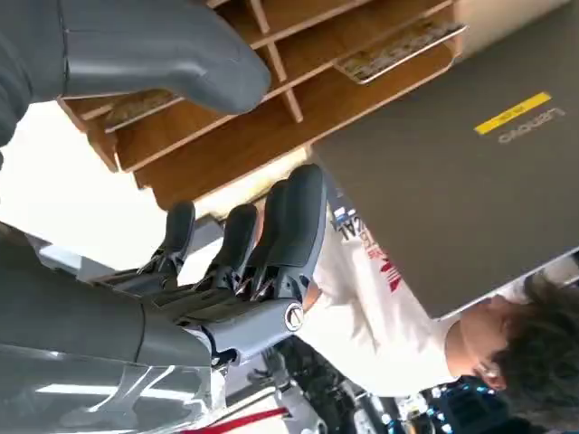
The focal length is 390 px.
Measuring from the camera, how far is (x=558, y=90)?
396mm

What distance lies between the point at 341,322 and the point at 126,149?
71.0 cm

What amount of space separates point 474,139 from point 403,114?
3.34 inches

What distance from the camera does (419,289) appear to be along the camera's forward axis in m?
0.318

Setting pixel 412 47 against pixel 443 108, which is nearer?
pixel 412 47

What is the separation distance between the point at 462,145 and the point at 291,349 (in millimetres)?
1811

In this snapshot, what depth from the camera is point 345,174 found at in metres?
0.419

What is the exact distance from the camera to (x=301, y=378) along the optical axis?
1.952m

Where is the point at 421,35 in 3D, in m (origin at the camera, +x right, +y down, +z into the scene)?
(0.067, -0.092, 0.203)

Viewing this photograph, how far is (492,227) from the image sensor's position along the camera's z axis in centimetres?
33.2

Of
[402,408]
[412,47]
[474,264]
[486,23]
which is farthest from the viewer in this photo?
[402,408]

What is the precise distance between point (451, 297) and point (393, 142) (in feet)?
0.610

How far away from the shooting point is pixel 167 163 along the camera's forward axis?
9.33 inches

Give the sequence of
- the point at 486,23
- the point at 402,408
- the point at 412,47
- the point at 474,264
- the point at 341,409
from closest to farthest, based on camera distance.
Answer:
the point at 412,47
the point at 474,264
the point at 486,23
the point at 341,409
the point at 402,408

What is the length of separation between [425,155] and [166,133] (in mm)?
279

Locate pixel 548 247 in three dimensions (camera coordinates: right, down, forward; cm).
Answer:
(19.7, 2.3, 30.7)

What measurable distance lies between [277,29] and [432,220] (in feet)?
0.735

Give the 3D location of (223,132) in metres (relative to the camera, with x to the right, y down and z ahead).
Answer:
(-0.041, -0.053, 0.242)

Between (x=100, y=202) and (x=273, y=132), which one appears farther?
(x=100, y=202)

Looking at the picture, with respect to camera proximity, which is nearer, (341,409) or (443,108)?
(443,108)

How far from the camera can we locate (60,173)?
1.105 ft

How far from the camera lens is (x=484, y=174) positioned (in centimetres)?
36.5

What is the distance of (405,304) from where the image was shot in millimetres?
902
